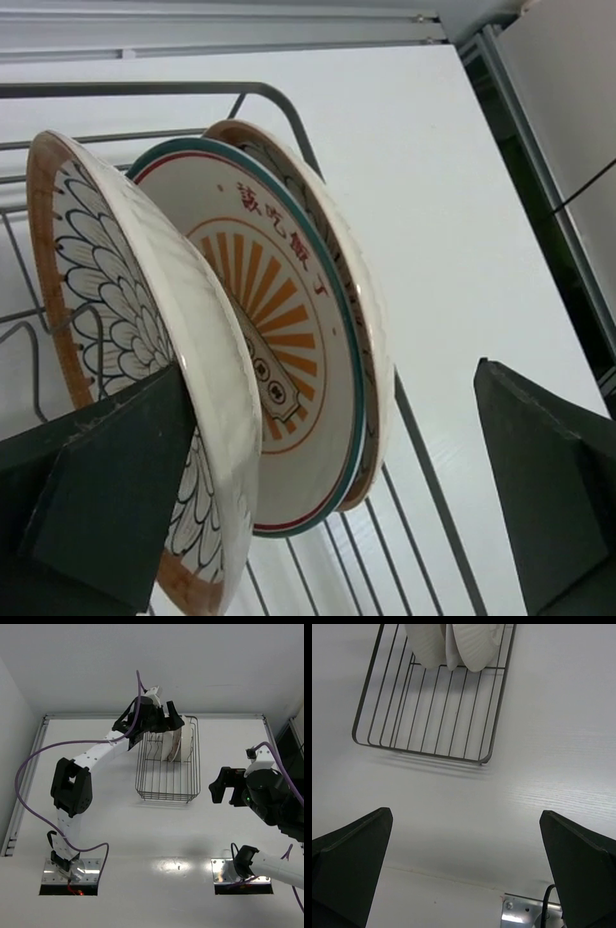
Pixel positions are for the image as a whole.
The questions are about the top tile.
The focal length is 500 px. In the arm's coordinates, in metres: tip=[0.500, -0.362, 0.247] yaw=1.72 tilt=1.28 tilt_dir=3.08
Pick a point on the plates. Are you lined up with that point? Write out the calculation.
Plates: at (265, 347)
Going straight down, the gripper lands at: (152, 434)
Gap right in the image ≈ 0.019 m
Gap up in the image ≈ 0.032 m
Image right, in the arm's axes = (cos(yaw), sin(yaw)) = (cos(1.72), sin(1.72)) = (-0.149, 0.989)
Image up, in the arm's axes = (-sin(yaw), cos(yaw)) = (-0.989, -0.149)
Move = gap right × image right + gap up × image up = 0.019 × (-0.149, 0.989) + 0.032 × (-0.989, -0.149) = (-0.034, 0.014) m
Target = tip + move = (0.500, -0.362) + (-0.034, 0.014) = (0.466, -0.348) m
Length of the move = √((-0.034)² + 0.014²) = 0.037 m
Lined up (within 0.02 m)? 0.037 ≥ 0.02, so no
